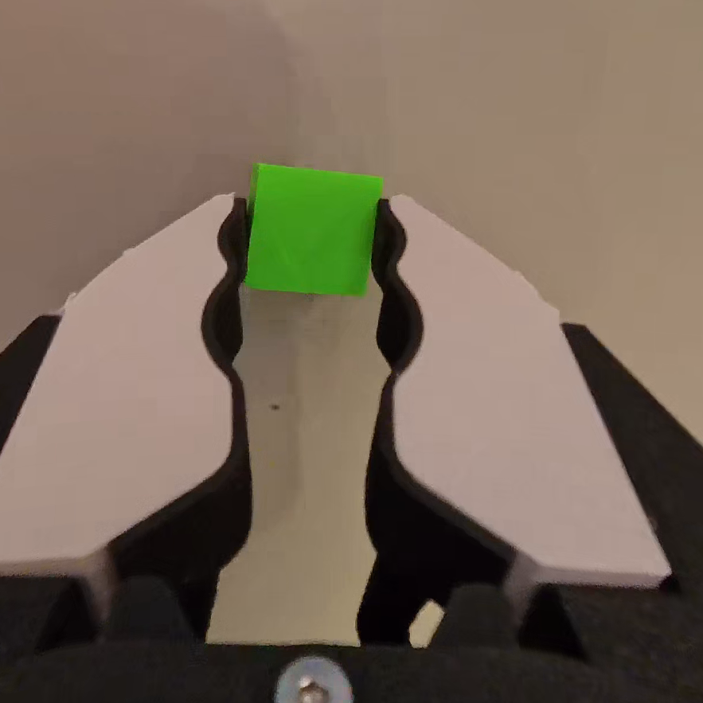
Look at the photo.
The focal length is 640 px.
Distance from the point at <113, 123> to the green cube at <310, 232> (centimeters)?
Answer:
Approx. 6.9 centimeters
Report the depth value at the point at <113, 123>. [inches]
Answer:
Approx. 6.1 inches
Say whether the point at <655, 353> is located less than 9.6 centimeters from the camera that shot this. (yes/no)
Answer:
No
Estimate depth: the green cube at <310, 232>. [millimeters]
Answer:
Approx. 128 millimeters
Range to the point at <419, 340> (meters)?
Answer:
Approx. 0.091 meters
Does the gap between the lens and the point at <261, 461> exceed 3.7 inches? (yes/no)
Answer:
Yes
